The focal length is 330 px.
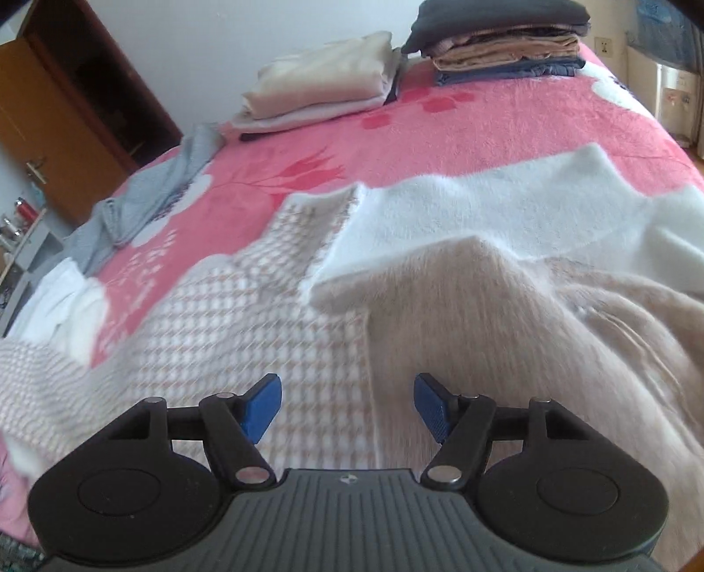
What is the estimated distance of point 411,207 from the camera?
26.7 cm

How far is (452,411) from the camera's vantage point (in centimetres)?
9.5

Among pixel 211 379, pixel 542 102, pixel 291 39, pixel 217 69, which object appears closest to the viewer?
pixel 211 379

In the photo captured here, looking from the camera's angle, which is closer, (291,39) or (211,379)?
(211,379)

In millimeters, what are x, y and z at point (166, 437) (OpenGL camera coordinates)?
(-45, -32, -66)

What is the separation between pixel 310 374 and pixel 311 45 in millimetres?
1551

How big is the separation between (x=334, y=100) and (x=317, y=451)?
50.3 cm

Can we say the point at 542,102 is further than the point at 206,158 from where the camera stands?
No

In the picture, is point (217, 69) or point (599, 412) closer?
point (599, 412)

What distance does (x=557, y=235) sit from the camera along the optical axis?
0.645 feet

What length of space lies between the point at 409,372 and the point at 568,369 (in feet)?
0.292

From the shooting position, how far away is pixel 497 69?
0.363 meters

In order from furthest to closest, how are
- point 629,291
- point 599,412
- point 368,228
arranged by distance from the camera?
1. point 368,228
2. point 629,291
3. point 599,412

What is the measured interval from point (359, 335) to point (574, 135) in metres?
0.328

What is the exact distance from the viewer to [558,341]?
125 mm

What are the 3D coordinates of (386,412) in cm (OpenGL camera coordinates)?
(2.0, -6.2, -17.9)

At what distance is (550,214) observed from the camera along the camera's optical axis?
0.695ft

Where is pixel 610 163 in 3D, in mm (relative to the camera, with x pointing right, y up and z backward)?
(255, 138, -226)

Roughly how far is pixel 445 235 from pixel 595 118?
0.295 metres

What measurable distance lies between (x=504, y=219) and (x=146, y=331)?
0.320 m

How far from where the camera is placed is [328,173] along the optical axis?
0.395m

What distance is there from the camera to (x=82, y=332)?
346 mm

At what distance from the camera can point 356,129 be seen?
1.474ft
